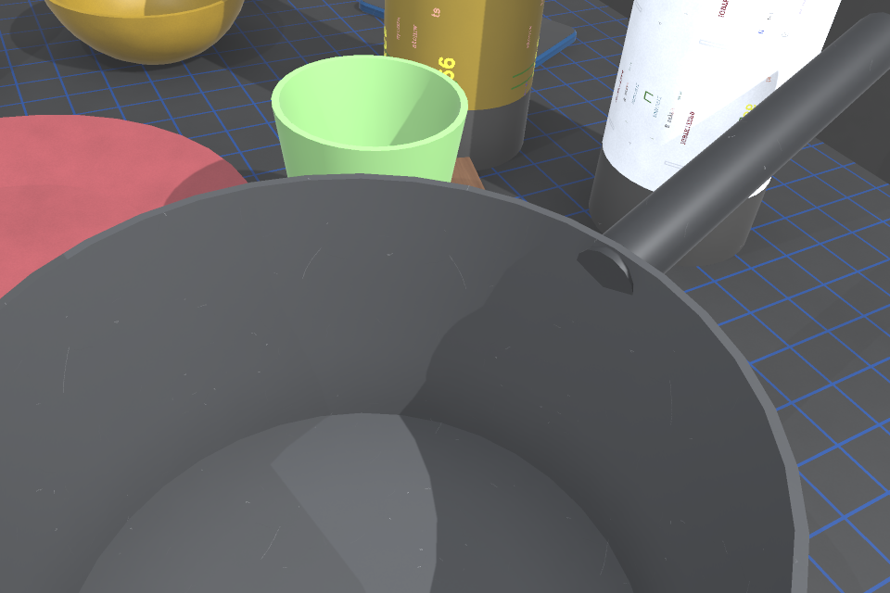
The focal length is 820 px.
distant one of pixel (94, 273), the bowl at (147, 31) = bowl at (147, 31)
distant one of pixel (357, 58), pixel (381, 0) = pixel (381, 0)
distant one of pixel (613, 72), pixel (724, 565) = pixel (613, 72)
distance from pixel (724, 565) to the bowl at (147, 31) (m) = 0.45
d(pixel (94, 273), pixel (357, 58)) (m) = 0.17
